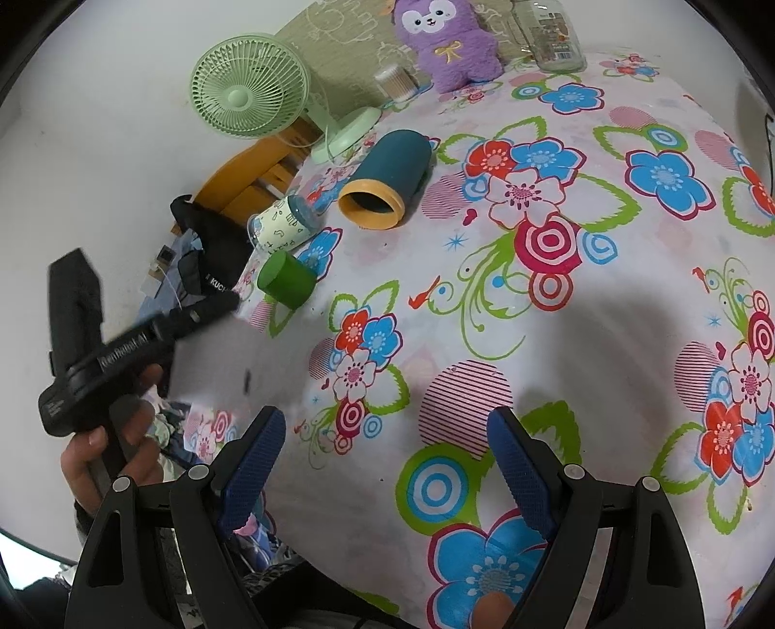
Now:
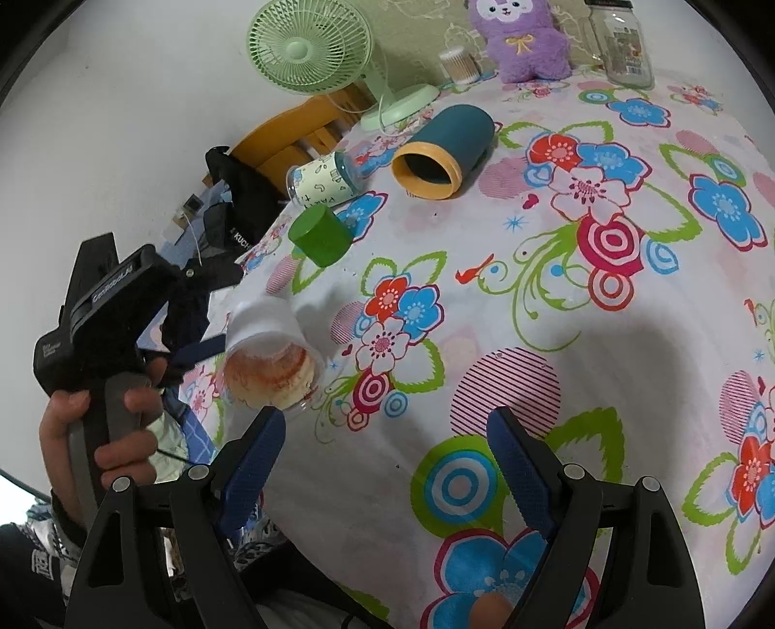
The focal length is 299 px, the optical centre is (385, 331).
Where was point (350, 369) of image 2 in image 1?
[330, 400]
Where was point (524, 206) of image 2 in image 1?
[464, 222]
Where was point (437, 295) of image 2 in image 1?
[395, 323]
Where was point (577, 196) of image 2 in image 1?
[513, 203]
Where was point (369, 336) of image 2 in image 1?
[342, 369]
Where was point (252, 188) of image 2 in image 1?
[219, 234]
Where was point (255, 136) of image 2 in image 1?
[213, 182]
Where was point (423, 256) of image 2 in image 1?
[378, 287]
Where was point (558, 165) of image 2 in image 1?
[493, 174]
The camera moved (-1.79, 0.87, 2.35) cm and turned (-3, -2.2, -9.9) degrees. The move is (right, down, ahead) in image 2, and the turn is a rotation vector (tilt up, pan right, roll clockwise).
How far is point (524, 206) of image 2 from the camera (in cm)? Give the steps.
Same point in image 1: (464, 222)
Lens distortion: too large to triangulate
Estimated depth ≈ 19.6 cm
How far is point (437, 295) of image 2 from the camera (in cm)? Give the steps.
Same point in image 1: (395, 323)
Lens distortion: small
Without the rotation = (395, 323) rotated by (3, 2.2, 9.9) degrees = (409, 310)
Parallax in x = 409 - 437 = -28 px
Pixels from centre = 409 - 385 = 24 px
Depth = (focal length × move right - pixels from centre × move ahead) / parallax = (299 × (-1.79) - 24 × 2.35) / (-28) = (-535.21 - 56.4) / (-28) = -591.61 / (-28) = 21.1 cm
